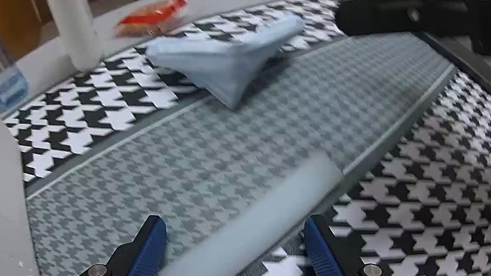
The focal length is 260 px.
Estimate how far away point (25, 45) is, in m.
1.59
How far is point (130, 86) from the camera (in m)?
0.21
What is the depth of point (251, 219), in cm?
12.2
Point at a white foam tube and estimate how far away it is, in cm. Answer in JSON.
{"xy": [216, 260], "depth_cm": 11.1}
